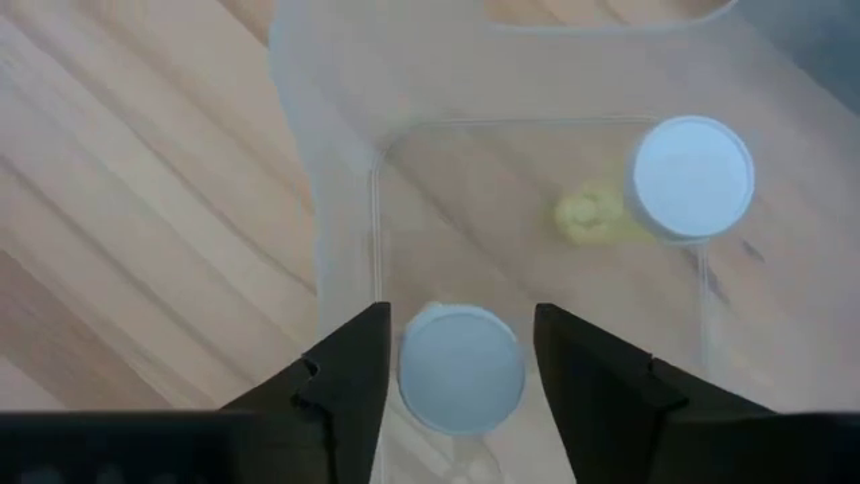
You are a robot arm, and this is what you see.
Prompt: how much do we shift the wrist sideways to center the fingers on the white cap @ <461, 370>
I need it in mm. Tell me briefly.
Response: My estimate is 3 millimetres left.

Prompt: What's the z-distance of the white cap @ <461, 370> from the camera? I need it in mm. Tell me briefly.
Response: Approximately 89 millimetres.

